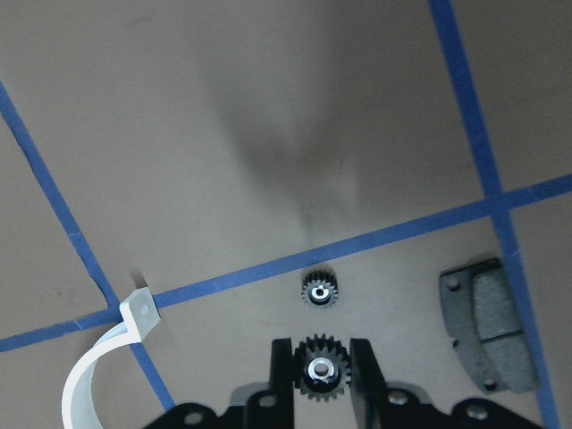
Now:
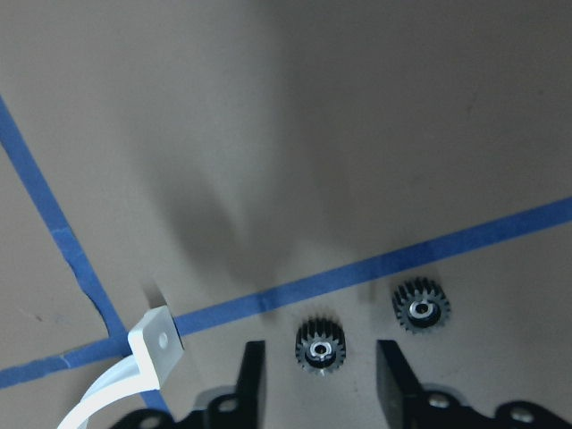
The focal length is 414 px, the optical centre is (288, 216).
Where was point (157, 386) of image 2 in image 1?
[139, 340]
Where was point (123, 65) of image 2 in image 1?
[116, 126]
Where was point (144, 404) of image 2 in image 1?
[133, 356]
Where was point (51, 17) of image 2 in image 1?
[68, 94]
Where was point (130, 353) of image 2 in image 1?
[122, 319]
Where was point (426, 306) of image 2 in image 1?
[324, 290]
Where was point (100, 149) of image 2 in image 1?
[101, 180]
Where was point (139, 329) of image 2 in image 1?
[127, 302]
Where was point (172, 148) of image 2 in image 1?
[149, 180]
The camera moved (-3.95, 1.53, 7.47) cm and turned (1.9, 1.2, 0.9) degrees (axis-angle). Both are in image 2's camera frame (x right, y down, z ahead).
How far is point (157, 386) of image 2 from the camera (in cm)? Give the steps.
Same point in image 1: (139, 340)
Lens distortion: small
Corrected for the turn = (139, 340) rotated by (-1.9, -1.2, -0.9) degrees = (130, 359)
Shift in x = 130 - 157 = -27 px
Pixels from centre = 130 - 288 = -158 px
Depth = (focal length · move right - pixels from centre · move ahead) / shift = (414 · (-3.95) - (-158) · 7.47) / (-27) = (-1635.3 - (-1180.26)) / (-27) = -455.04 / (-27) = 16.9 cm
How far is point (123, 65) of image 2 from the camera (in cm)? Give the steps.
Same point in image 1: (116, 126)
Lens distortion: small
Corrected for the turn = (116, 126) rotated by (-1.9, -1.2, -0.9) degrees = (106, 142)
Shift in y = 142 - 65 = 77 px
Pixels from centre = 142 - 216 = -74 px
Depth = (focal length · move down - pixels from centre · move ahead) / shift = (414 · 1.53 - (-74) · 7.47) / 77 = (633.42 - (-552.78)) / 77 = 1186.2 / 77 = 15.4 cm
